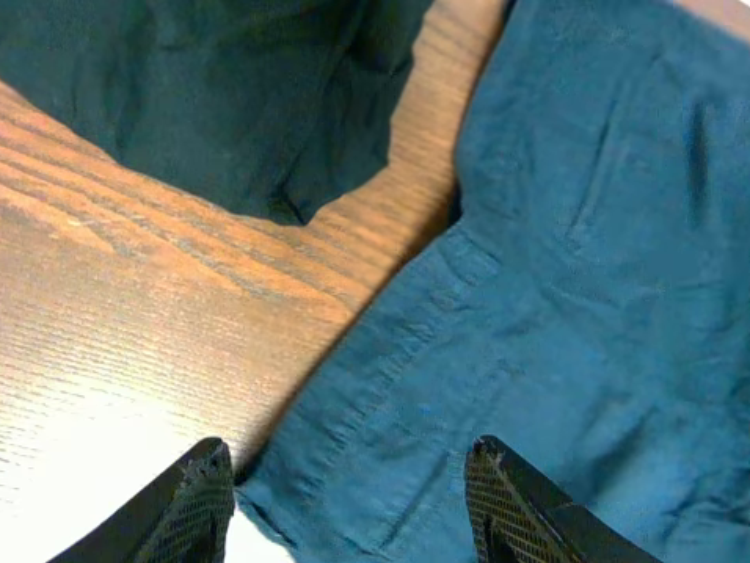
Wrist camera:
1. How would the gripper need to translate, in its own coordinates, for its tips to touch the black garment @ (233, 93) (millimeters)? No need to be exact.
Left by 61 mm, up by 45 mm and forward by 209 mm.
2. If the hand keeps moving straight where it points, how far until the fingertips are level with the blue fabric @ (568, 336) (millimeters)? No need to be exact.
237 mm.
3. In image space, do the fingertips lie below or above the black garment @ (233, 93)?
Below.
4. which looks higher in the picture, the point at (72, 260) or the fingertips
The point at (72, 260).
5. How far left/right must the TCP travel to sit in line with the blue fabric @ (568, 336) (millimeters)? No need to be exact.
Right by 154 mm.
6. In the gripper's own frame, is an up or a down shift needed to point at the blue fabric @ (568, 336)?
Down.
